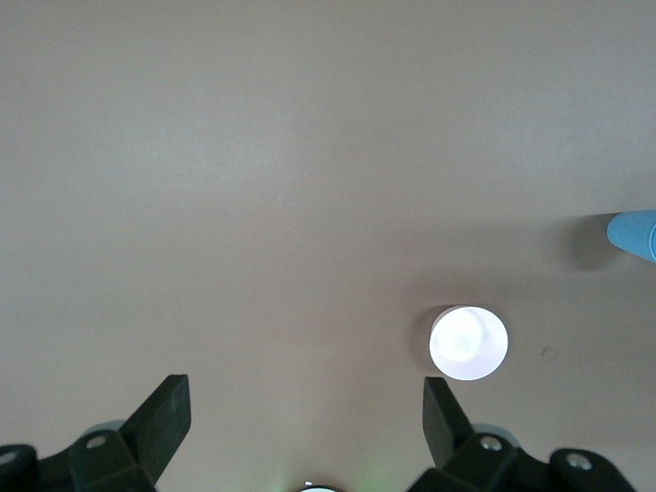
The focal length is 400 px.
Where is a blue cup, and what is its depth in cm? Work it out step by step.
Position in the image: (631, 230)
Opposite edges: (631, 212), (631, 253)
Span in the image = 253 - 212 = 41 px
Physical span ≈ 6.0 cm
Distance = focal length × physical span / span in the image = 400 × 6.0 / 41 = 58.5 cm
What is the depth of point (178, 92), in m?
0.598
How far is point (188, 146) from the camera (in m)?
0.610
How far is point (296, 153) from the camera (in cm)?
60.7
